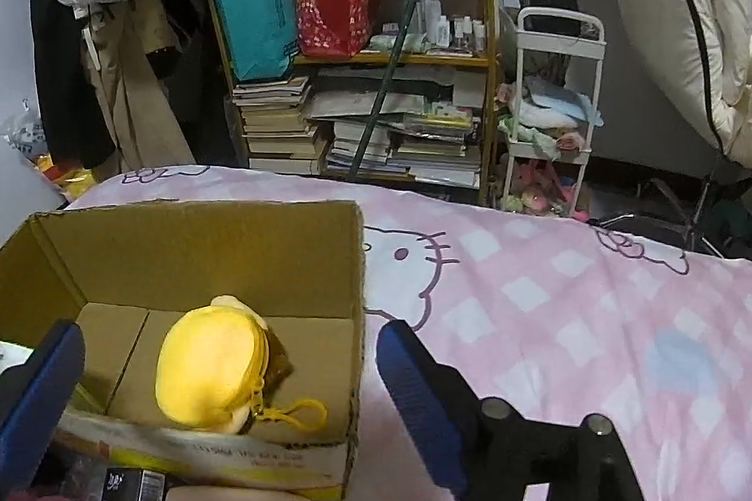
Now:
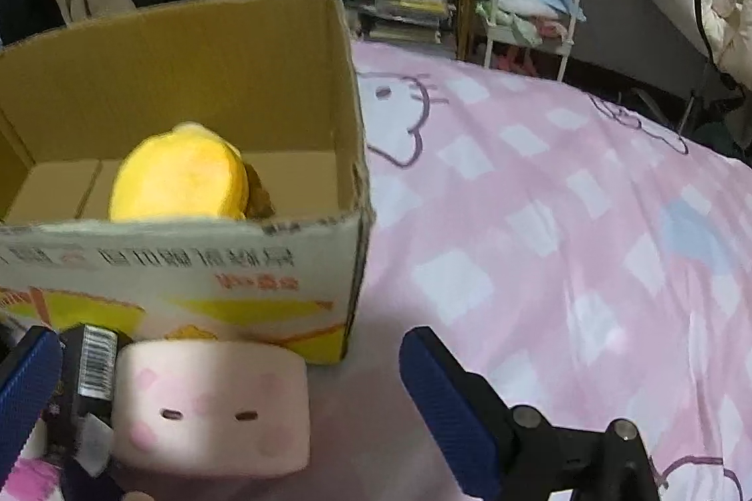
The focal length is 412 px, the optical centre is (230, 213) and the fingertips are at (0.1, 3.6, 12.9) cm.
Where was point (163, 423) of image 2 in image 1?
out of view
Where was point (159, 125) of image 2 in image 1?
[200, 288]
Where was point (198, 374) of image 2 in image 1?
out of view
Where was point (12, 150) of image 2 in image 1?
[66, 290]
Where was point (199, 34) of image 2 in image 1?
[237, 226]
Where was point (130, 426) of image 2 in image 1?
out of view
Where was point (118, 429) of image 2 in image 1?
out of view
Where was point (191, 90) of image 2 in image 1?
[228, 265]
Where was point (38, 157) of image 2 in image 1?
[90, 298]
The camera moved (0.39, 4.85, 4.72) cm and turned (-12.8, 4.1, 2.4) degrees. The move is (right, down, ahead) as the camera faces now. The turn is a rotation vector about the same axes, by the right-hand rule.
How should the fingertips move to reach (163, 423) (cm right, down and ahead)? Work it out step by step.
In image 1: out of view, so can't triangulate
Depth by eye ≈ 12.7 cm
Right of the camera ≈ -2.3 cm
Down from the camera ≈ 7.2 cm
Offset = (right, down, depth) - fingertips = (-2.3, 7.2, 12.7) - (0.1, 3.6, 12.9) = (-2.4, 3.6, -0.2) cm
Would the fingertips close on that exact spot? no
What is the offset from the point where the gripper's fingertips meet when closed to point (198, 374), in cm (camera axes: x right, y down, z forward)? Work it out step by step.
In image 1: out of view, so can't triangulate
Depth by eye ≈ 13.8 cm
Right of the camera ≈ -1.1 cm
Down from the camera ≈ 5.7 cm
Offset = (right, down, depth) - fingertips = (-1.1, 5.7, 13.8) - (0.1, 3.6, 12.9) = (-1.2, 2.1, 0.9) cm
Would the fingertips close on that exact spot? no
